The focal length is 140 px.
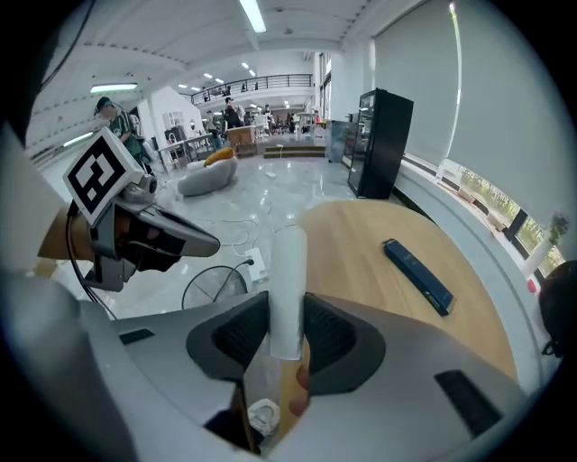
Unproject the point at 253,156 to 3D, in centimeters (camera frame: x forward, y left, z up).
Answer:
(316.9, 86.7, 179.0)

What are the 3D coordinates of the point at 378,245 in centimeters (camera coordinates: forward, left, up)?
(26.6, -19.8, -4.1)

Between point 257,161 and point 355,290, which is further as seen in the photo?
point 257,161

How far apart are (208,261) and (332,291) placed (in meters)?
0.835

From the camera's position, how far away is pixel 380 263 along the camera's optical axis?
232 mm

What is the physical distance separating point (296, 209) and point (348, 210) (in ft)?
2.747

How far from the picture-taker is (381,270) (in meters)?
0.220

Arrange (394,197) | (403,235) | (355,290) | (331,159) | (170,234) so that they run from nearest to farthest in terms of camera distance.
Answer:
(170,234)
(355,290)
(403,235)
(394,197)
(331,159)

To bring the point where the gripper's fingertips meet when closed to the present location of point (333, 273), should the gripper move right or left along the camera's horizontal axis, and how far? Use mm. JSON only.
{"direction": "right", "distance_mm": 86}

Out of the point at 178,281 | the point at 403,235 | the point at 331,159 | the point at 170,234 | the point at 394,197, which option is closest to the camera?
the point at 170,234

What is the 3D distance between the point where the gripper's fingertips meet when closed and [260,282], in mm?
638

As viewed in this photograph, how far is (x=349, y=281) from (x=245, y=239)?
0.826 metres

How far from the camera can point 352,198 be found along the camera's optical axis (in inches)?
52.30

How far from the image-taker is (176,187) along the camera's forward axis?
196.6 centimetres

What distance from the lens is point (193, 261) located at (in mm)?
790

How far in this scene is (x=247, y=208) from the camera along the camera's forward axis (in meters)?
1.246

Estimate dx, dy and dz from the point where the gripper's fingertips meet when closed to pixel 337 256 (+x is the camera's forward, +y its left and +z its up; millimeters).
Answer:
(147, -104, -5)

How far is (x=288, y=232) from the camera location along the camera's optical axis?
0.396 ft

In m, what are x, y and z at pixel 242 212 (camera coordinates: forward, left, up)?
(1.205, 0.421, 0.134)

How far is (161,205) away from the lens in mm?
1490

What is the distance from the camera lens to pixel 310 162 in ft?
8.035

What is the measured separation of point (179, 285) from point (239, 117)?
4.078 meters

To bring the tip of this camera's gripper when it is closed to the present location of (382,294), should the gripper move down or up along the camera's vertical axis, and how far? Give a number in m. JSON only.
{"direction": "down", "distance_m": 0.058}

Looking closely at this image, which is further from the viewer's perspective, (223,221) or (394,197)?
(394,197)

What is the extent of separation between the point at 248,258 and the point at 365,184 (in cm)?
126.3

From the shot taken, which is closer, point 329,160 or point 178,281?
point 178,281

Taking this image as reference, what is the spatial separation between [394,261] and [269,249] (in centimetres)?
71.6
